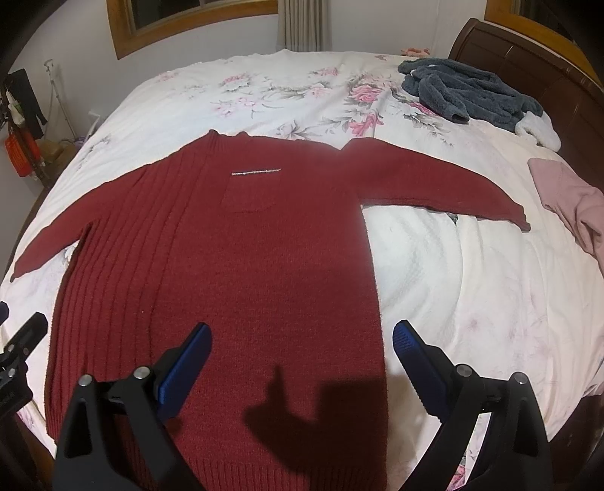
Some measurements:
The spot at [317, 232] appears at a camera distance of 11.1 inches.
Of the spot at [256, 219] and the spot at [131, 150], the lower depth value goes to the spot at [256, 219].
The distance separating the spot at [184, 427] and the spot at [317, 232] is roughly 10.7 inches.
